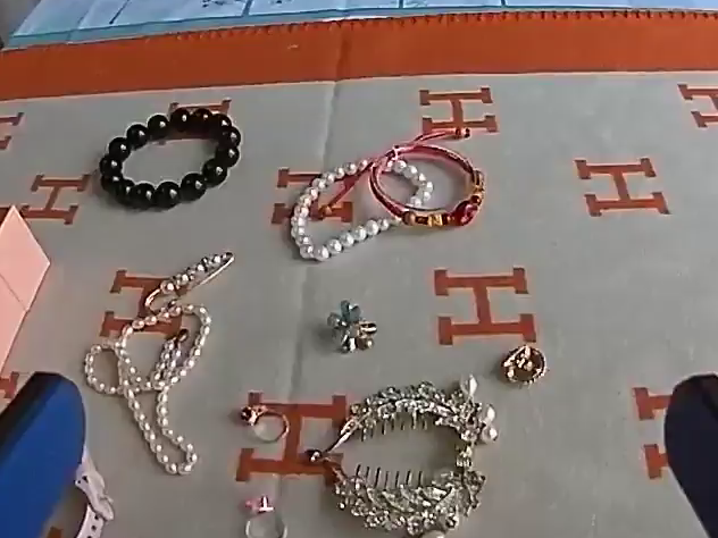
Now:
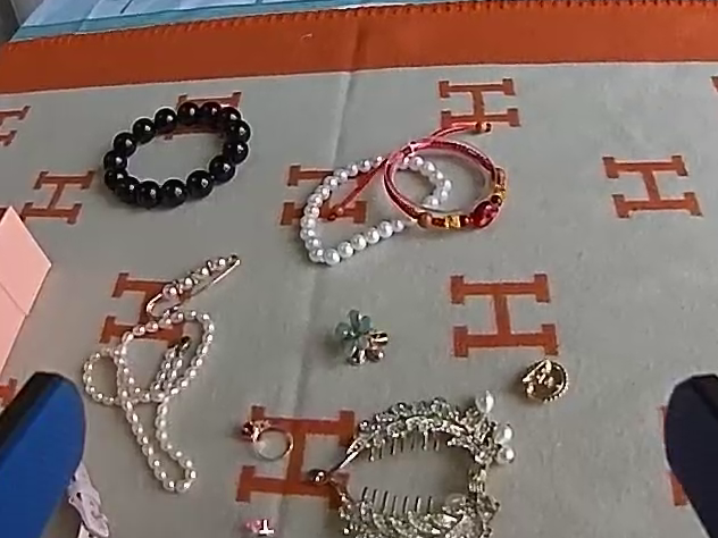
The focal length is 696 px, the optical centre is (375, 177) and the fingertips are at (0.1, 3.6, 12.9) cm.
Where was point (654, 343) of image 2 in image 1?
[627, 328]
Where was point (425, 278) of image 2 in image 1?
[410, 272]
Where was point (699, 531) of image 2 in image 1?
[683, 507]
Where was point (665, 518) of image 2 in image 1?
[641, 487]
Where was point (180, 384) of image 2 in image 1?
[179, 373]
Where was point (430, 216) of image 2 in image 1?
[413, 214]
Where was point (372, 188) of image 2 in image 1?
[358, 190]
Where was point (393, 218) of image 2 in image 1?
[378, 217]
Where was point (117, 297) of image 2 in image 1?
[116, 293]
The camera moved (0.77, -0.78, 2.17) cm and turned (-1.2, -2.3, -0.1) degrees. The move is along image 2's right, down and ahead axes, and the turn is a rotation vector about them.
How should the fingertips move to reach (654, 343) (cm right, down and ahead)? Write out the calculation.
Same point in image 1: (627, 328)
Lens distortion: too large to triangulate
Depth by eye ≈ 28.4 cm
Right of the camera ≈ 12.3 cm
Down from the camera ≈ 7.3 cm
Offset = (right, down, depth) - fingertips = (12.3, 7.3, 28.4) - (0.1, 3.6, 12.9) = (12.2, 3.7, 15.5) cm
Between the fingers? no
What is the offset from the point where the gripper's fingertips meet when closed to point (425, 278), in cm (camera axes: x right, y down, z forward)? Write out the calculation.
Same point in image 1: (410, 272)
Lens distortion: too large to triangulate
Depth by eye ≈ 32.7 cm
Right of the camera = (x - centre x) * depth / focal length = (425 - 375) * 32.7 / 696 = 2.3 cm
Down from the camera = (y - centre y) * depth / focal length = (278 - 177) * 32.7 / 696 = 4.7 cm
Offset = (right, down, depth) - fingertips = (2.3, 4.7, 32.7) - (0.1, 3.6, 12.9) = (2.2, 1.1, 19.8) cm
Between the fingers? no
